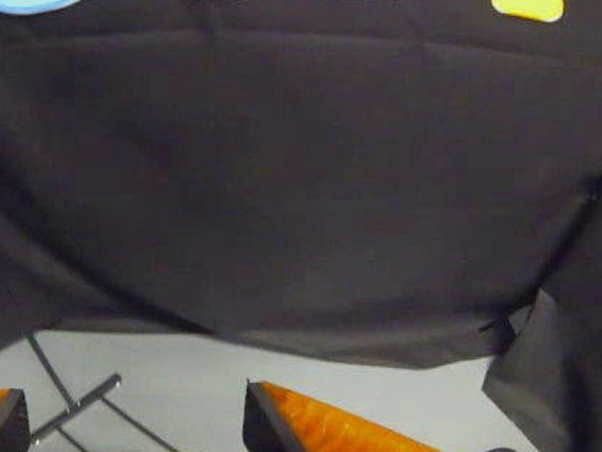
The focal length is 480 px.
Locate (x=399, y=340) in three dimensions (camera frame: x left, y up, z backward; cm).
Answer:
(-30.4, -36.3, -128.6)

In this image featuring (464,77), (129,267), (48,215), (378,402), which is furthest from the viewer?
(378,402)

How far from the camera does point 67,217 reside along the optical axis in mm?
850

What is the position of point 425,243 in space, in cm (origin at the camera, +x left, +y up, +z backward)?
(-27.0, -4.4, -96.5)

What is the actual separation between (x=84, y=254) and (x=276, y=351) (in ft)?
1.957

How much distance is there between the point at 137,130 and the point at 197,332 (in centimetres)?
66.3

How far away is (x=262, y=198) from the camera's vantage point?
2.803ft

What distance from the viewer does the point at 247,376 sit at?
1130mm

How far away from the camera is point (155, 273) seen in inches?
38.61

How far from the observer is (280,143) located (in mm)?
776

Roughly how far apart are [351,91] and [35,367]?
3.624 ft

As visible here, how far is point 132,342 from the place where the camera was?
1.144 m

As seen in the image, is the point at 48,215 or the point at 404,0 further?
the point at 48,215

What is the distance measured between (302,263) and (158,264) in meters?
0.312

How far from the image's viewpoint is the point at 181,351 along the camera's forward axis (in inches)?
45.17

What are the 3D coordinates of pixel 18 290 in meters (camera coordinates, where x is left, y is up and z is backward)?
(0.723, -0.211, -1.032)

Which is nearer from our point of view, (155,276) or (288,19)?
(288,19)

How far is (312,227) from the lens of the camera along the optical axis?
91.2 centimetres

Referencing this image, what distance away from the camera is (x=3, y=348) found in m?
1.149

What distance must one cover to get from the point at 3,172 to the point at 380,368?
120.7 centimetres

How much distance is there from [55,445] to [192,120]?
3.014 ft

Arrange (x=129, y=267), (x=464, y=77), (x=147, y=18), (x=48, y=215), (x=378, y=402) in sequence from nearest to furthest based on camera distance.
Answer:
1. (x=147, y=18)
2. (x=464, y=77)
3. (x=48, y=215)
4. (x=129, y=267)
5. (x=378, y=402)

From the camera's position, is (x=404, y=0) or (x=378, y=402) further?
(x=378, y=402)
